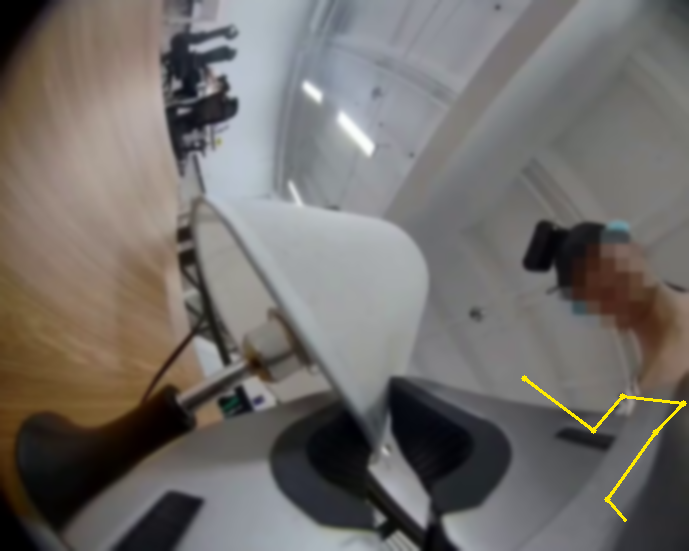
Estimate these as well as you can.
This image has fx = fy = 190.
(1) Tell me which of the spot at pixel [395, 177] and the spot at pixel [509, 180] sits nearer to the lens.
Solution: the spot at pixel [509, 180]
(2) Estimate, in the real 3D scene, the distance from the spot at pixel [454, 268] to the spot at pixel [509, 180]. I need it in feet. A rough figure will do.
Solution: 5 ft
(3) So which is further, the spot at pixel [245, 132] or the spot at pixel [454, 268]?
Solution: the spot at pixel [245, 132]
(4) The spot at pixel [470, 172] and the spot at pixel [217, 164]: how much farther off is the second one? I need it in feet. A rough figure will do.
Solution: 15 ft
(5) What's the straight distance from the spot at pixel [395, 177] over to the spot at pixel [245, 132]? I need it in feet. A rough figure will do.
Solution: 18 ft
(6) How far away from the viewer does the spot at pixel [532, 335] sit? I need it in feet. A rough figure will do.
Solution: 6 ft
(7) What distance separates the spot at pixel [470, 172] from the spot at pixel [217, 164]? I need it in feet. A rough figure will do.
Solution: 25 ft
